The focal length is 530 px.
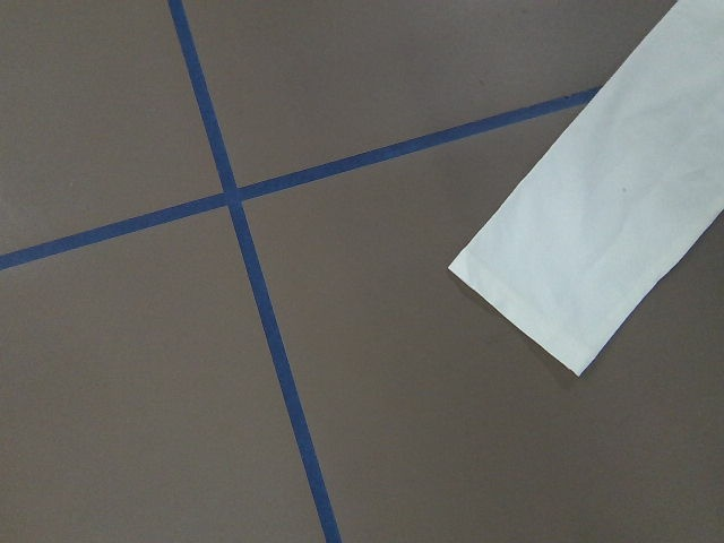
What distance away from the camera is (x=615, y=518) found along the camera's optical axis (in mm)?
364

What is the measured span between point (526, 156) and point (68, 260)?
0.338 metres

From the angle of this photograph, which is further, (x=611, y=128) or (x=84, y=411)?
(x=611, y=128)

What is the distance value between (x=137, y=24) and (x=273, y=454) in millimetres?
327

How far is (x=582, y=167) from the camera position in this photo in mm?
389

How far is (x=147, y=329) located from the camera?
1.193 ft

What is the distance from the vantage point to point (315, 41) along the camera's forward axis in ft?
1.297

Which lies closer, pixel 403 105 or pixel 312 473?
pixel 312 473

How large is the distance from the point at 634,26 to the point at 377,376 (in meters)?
0.337

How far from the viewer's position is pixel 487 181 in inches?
15.38

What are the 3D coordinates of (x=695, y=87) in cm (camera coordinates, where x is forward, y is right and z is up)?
(40.1, 25.4, 14.3)

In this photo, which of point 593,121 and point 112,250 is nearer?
point 112,250

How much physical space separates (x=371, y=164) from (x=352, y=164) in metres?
0.014

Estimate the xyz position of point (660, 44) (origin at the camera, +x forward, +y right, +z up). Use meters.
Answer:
(0.405, 0.230, 0.178)

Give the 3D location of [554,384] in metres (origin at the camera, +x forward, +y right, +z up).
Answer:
(0.374, 0.137, -0.078)

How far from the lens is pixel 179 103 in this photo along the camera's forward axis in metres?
0.384

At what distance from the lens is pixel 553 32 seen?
1.336 ft

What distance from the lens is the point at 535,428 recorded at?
0.369 meters

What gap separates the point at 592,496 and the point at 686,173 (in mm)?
245

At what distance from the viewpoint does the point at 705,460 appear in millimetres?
372

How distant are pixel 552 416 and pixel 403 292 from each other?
5.38 inches
